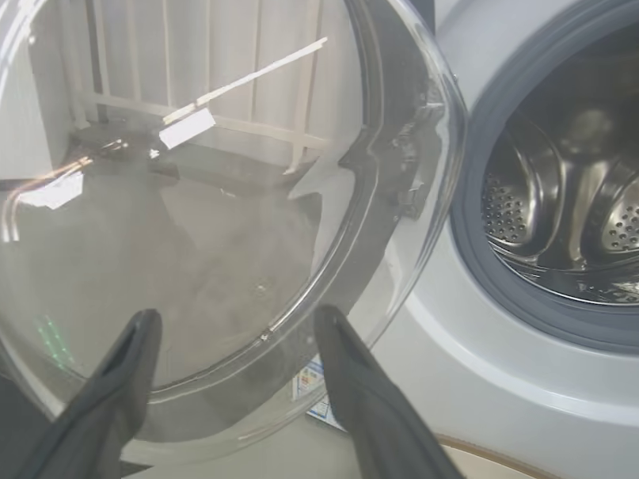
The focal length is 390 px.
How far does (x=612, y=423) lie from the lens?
45.3cm

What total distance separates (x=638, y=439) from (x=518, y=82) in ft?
1.271

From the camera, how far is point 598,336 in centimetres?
43.8

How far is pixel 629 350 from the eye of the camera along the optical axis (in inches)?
17.11

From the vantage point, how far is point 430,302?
472 mm

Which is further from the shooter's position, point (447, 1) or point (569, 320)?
point (569, 320)

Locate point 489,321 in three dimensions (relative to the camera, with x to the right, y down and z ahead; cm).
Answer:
(18.3, 9.0, 46.5)

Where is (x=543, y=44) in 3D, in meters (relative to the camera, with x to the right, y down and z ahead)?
(0.174, -0.153, 0.342)

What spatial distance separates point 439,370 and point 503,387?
0.222 ft

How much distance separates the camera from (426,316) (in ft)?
1.553

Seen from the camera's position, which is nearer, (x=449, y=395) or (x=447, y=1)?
(x=447, y=1)

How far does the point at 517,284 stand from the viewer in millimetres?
441

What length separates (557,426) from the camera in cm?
47.7

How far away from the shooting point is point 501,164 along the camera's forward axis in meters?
0.410

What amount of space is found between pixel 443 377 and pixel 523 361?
8.8cm

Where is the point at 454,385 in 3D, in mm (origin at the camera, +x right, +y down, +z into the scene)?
(159, 176, 502)

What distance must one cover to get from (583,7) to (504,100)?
7.9 cm

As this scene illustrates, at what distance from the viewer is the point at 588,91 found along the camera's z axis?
36.3 centimetres

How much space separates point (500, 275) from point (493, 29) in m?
0.233

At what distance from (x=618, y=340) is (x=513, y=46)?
0.303 meters
